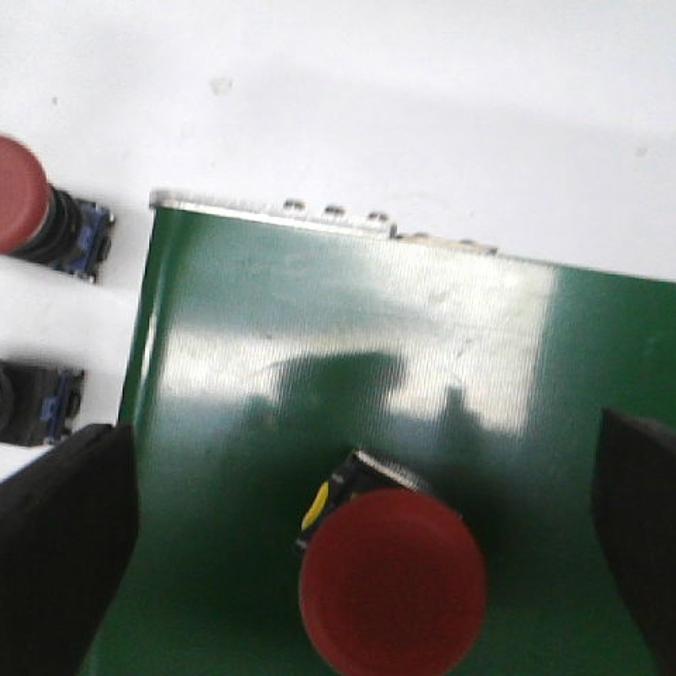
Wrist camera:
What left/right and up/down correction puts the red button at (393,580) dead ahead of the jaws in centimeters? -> right by 0.7 centimeters / down by 3.1 centimeters
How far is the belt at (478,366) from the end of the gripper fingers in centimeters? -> roughly 11.0 centimeters
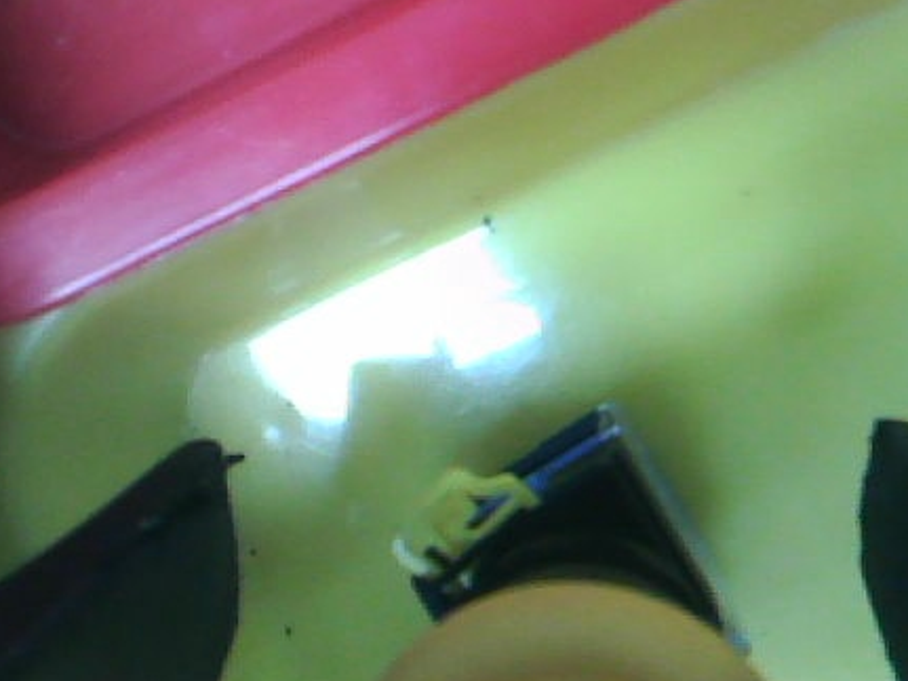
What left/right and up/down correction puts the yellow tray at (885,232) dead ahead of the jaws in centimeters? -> right by 4.8 centimeters / up by 1.8 centimeters
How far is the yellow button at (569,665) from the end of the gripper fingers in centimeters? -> roughly 3.9 centimeters
